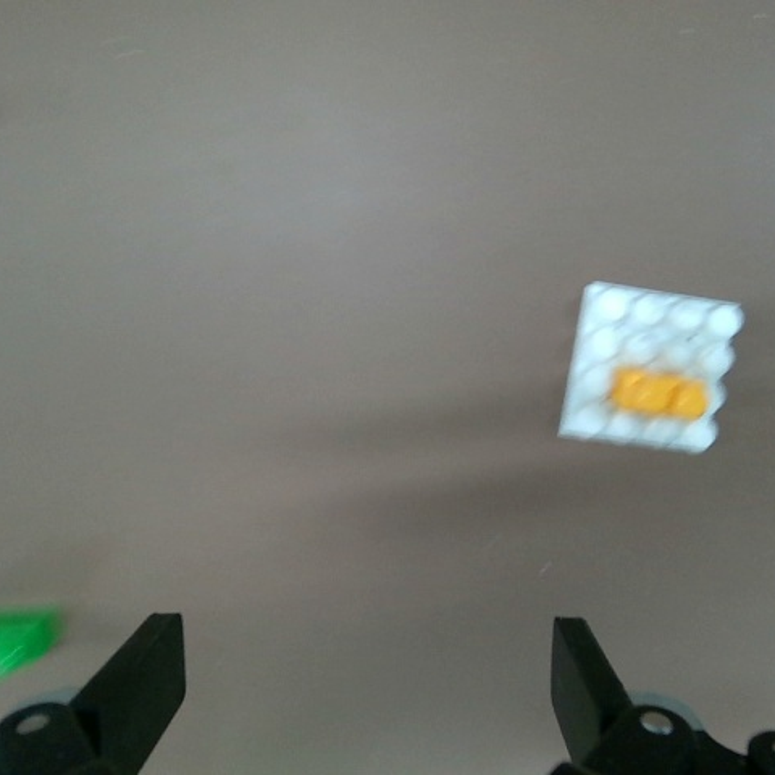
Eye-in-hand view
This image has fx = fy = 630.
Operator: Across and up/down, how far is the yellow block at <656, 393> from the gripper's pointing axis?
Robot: Shift 20.0cm to the right and 3.5cm up.
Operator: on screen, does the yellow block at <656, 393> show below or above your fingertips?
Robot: The yellow block at <656, 393> appears above the fingertips in the picture.
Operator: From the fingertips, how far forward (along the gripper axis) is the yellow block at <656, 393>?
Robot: The yellow block at <656, 393>: 32.3cm.
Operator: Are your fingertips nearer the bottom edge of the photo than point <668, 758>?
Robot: No.
